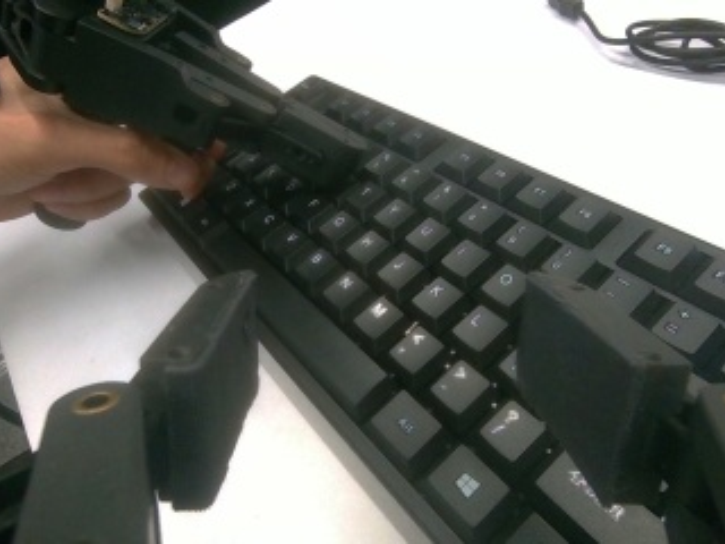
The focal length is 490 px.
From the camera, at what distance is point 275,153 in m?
0.212

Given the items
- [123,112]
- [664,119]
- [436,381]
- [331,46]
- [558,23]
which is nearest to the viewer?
[436,381]

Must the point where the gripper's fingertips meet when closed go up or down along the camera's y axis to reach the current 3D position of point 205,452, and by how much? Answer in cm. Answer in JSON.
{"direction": "down", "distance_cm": 1.9}

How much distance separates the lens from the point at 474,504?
128 mm

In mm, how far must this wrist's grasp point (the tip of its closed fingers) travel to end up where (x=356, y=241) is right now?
86

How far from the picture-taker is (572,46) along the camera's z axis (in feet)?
0.956

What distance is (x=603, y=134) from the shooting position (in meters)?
0.236

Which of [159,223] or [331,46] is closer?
[159,223]

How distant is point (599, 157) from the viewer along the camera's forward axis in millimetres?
227

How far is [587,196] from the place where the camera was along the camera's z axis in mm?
186

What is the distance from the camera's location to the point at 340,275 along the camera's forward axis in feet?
0.626

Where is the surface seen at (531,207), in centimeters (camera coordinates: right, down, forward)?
(6.3, -2.4, 18.6)

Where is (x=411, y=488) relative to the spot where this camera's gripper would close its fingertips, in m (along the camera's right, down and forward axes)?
(0.009, 0.054, 0.025)

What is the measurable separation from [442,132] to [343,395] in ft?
0.441

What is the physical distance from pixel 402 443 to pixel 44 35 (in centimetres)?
17.5

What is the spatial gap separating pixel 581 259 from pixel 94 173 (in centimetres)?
20.2

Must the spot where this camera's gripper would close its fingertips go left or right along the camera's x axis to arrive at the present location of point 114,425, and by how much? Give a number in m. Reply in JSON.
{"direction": "left", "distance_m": 0.035}

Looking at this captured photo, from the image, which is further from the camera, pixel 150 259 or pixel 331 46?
pixel 331 46

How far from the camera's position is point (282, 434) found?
17.3cm

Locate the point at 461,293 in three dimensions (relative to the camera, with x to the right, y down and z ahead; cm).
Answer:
(3.3, 0.7, 16.9)

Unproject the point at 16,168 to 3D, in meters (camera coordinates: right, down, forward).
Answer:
(-0.139, -0.042, 0.192)

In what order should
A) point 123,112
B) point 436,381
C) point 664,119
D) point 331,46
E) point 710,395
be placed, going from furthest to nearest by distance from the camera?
point 331,46, point 664,119, point 123,112, point 436,381, point 710,395

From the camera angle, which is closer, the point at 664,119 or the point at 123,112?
the point at 123,112

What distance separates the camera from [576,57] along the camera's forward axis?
28.3 cm

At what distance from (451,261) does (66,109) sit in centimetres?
16.2

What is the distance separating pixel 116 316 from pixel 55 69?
112 millimetres

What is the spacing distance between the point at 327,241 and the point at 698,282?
128 millimetres
